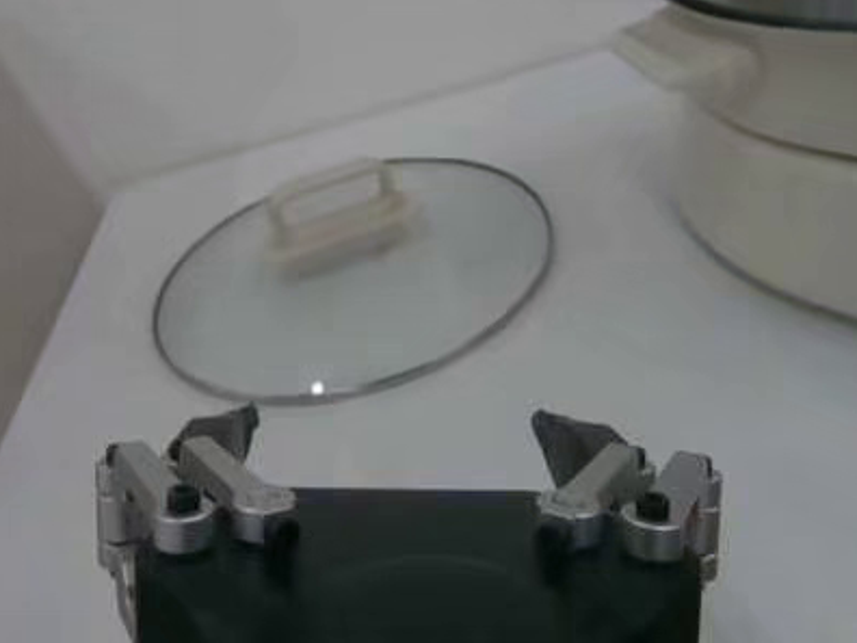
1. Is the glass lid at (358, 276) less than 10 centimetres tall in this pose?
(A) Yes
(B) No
A
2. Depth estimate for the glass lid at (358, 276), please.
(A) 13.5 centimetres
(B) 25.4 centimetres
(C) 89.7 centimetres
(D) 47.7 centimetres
D
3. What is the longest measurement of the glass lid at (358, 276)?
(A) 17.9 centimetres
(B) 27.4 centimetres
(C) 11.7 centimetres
B
